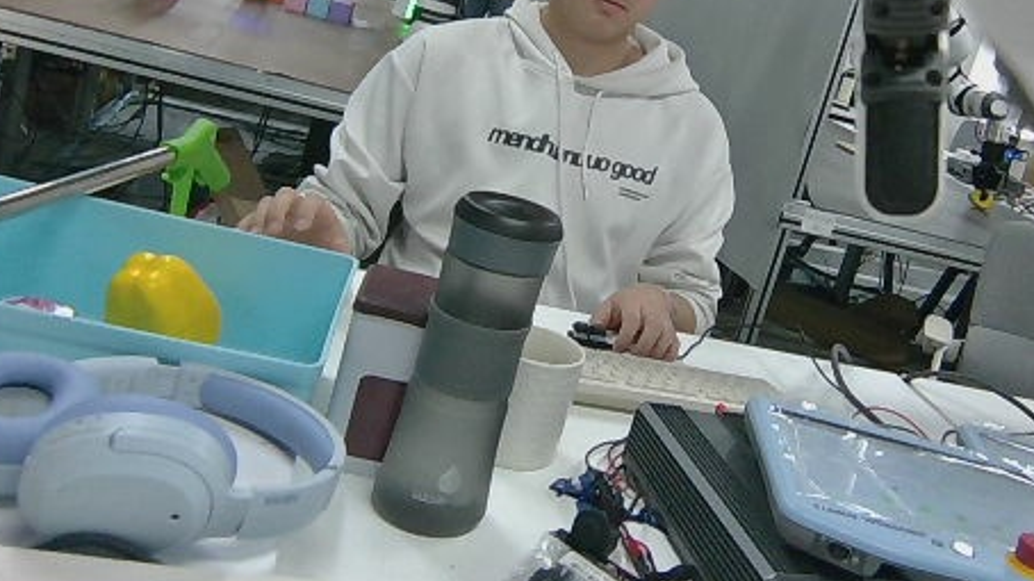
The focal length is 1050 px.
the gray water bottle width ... 2.7 in
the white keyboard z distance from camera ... 40.2 in
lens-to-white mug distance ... 32.8 in
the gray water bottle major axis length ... 9.4 in
